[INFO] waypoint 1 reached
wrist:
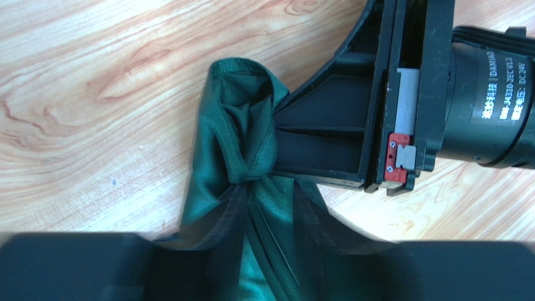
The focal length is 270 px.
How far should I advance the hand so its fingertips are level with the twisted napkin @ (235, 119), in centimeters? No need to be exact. 3 cm.
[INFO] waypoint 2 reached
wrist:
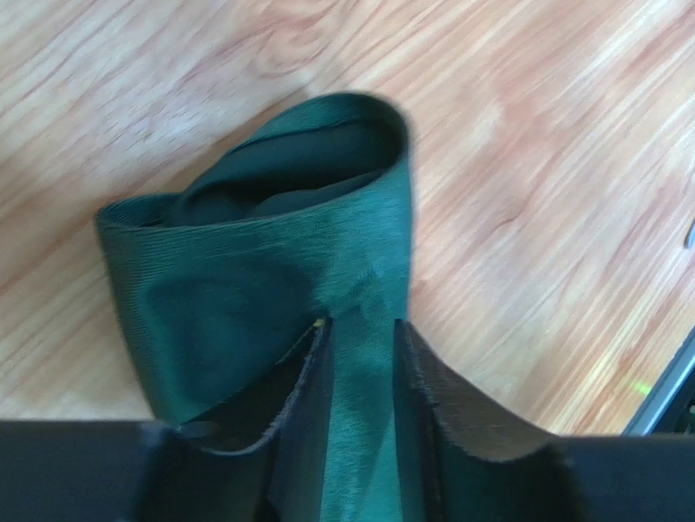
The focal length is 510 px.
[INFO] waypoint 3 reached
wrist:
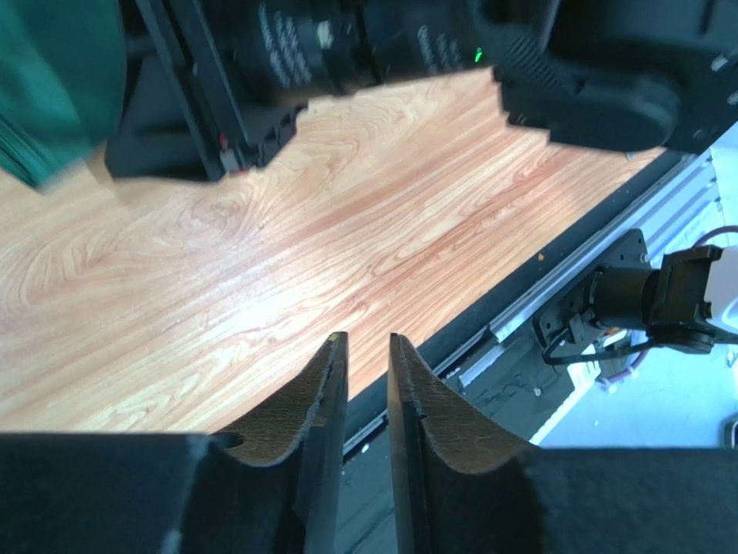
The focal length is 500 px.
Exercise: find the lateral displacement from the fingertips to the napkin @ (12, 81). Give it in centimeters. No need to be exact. Left 18 cm.
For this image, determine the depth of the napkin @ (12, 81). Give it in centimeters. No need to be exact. 24 cm.
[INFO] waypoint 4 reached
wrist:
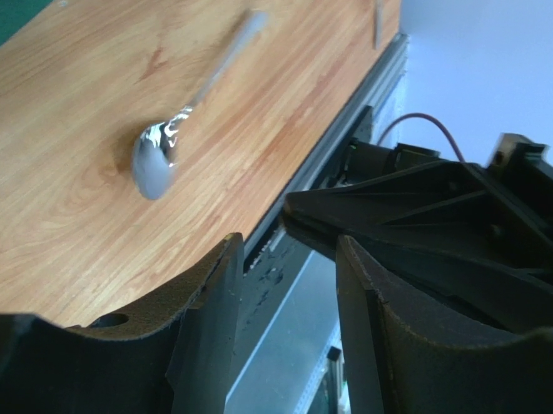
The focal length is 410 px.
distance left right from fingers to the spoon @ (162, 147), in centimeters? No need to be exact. Left 8 cm.
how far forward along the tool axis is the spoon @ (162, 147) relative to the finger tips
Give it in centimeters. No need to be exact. 10 cm.
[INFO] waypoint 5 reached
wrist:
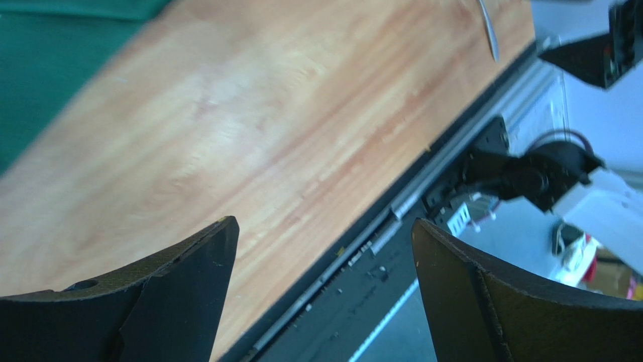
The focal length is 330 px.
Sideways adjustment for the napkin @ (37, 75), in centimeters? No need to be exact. Left 18 cm.
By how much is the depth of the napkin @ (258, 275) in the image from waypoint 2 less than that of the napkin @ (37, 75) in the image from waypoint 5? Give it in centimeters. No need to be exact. 8 cm.
